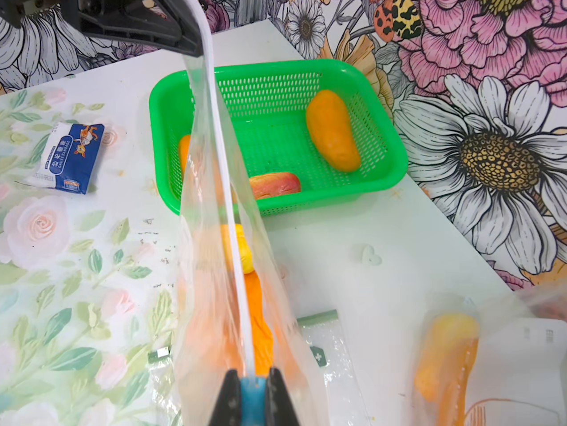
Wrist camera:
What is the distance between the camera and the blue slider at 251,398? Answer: 83 mm
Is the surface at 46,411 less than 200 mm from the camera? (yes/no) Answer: no
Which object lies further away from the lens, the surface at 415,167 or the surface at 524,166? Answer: the surface at 415,167
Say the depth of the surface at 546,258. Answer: 472 mm
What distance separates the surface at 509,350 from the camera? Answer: 315 mm
